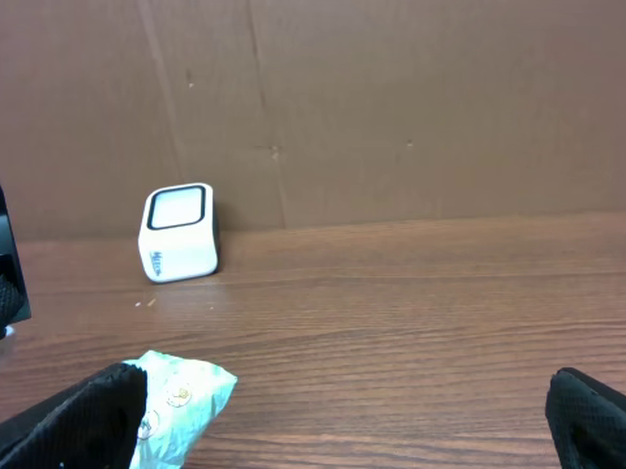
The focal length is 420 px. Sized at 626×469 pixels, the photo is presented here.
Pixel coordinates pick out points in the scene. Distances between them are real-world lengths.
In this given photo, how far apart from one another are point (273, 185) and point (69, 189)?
0.334m

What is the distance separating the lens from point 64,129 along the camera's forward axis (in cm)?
65.7

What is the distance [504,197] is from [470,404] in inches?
14.40

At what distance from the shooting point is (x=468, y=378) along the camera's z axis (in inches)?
13.03

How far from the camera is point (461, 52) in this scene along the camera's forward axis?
51.4cm

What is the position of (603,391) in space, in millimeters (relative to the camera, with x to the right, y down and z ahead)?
(53, 29, 73)

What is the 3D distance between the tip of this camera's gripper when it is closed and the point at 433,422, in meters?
0.241

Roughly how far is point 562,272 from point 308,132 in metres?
0.367

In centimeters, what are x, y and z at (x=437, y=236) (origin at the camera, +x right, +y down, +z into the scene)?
(17.0, 0.3, 56.3)

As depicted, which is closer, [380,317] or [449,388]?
[449,388]

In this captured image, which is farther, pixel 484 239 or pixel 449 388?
pixel 484 239

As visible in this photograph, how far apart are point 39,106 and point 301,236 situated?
0.429 m

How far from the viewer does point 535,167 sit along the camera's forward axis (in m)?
0.559

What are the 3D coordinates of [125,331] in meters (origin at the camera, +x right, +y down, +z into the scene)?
(-0.196, 0.103, 0.462)

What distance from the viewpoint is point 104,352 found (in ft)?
1.423

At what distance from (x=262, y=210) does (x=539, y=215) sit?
1.335ft

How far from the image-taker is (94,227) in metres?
0.726

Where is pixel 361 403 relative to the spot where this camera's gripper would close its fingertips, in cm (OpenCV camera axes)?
(3.1, 9.7, 23.2)

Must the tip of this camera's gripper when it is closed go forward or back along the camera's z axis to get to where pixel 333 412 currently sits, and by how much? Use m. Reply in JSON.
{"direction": "forward", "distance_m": 0.227}

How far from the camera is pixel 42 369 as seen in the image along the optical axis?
1.386 feet

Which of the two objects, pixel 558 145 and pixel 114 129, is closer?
pixel 558 145

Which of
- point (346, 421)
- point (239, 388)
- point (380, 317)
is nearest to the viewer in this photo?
point (346, 421)

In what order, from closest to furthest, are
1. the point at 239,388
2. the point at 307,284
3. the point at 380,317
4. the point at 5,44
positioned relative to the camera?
the point at 239,388, the point at 380,317, the point at 307,284, the point at 5,44

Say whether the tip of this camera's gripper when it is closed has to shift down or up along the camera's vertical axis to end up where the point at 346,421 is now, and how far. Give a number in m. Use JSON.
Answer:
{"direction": "down", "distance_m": 0.104}

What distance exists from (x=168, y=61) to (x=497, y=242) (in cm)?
49.8

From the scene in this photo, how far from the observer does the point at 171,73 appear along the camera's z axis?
0.590 meters

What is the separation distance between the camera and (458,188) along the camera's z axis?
0.590 metres
